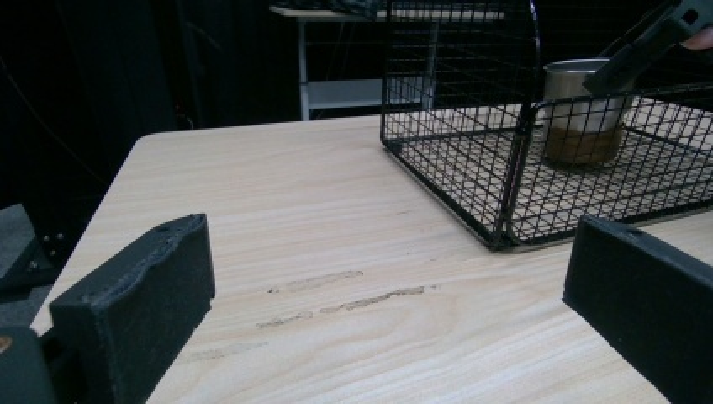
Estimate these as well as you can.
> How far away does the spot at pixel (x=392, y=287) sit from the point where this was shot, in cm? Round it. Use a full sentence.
Looking through the camera, the spot at pixel (x=392, y=287) is about 22cm away.
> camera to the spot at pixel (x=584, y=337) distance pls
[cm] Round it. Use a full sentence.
The z-distance from the camera to the spot at pixel (x=584, y=337) is 18cm.
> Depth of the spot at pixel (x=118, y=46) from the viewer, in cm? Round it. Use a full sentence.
From the viewpoint of this photo, the spot at pixel (x=118, y=46) is 106cm away.
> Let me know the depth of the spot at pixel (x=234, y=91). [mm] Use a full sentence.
The range from the camera to the spot at pixel (x=234, y=91) is 1632mm.
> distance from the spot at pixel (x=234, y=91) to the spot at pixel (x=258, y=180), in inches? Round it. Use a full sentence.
Measured in 3D, the distance from the spot at pixel (x=234, y=91) to the spot at pixel (x=258, y=180) is 57in.
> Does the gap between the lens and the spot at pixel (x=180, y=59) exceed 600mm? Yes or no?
Yes
